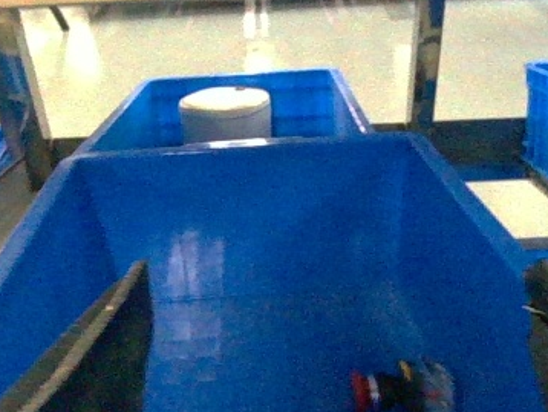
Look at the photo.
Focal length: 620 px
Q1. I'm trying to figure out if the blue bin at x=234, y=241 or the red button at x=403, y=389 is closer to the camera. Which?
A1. The red button, by the look of it.

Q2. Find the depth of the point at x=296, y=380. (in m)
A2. 0.559 m, roughly.

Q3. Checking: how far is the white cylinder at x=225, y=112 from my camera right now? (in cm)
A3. About 91.4 cm from the camera.

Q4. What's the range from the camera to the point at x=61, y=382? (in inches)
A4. 3.0 in or so.

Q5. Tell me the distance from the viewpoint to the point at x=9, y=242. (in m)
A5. About 0.453 m from the camera.

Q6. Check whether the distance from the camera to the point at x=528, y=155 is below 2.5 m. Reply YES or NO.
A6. YES.

